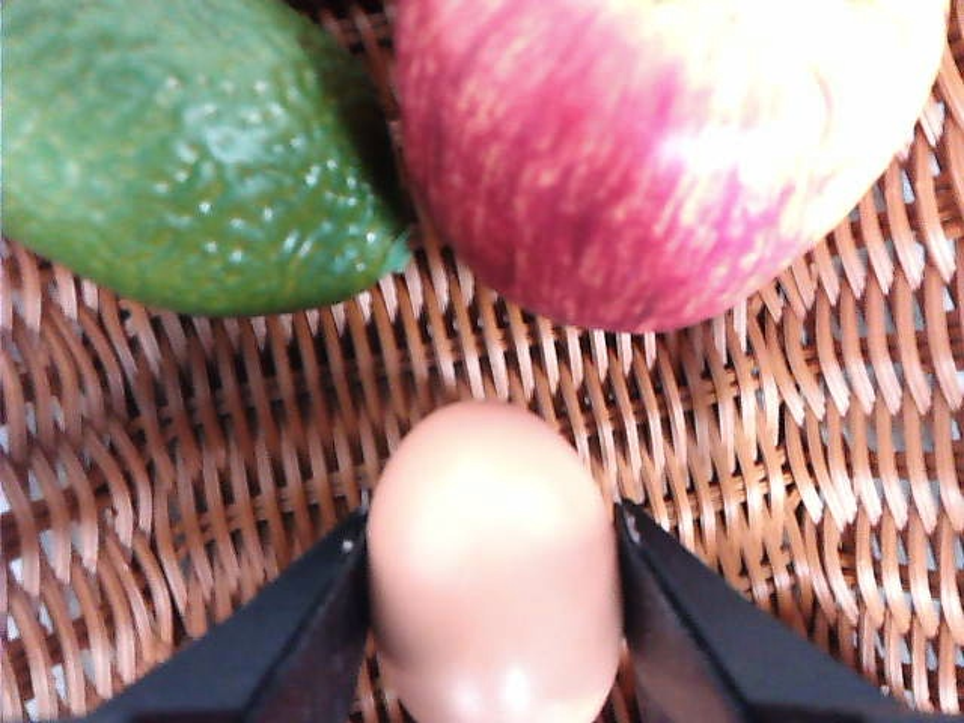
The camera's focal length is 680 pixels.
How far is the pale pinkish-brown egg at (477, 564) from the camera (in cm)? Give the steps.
Physical size ≈ 3.8 cm
Opposite edges: (371, 571), (615, 557)
Size in the image = sqrt((615 - 371)^2 + (571 - 557)^2) = 244 px
Depth = focal length * physical size / size in the image = 680 * 3.8 / 244 = 10.6 cm
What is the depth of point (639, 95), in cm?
7.1
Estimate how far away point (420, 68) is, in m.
0.082
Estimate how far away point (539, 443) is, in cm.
11.0
